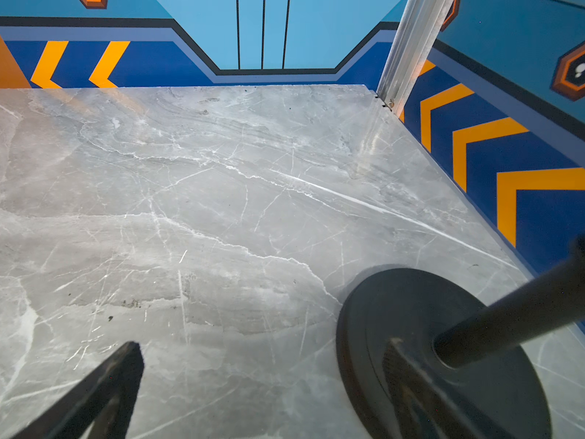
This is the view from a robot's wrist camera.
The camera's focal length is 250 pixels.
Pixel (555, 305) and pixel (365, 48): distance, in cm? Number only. 43.0
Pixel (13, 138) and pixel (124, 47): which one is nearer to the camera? pixel (13, 138)
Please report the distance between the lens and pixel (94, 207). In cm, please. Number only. 20.7
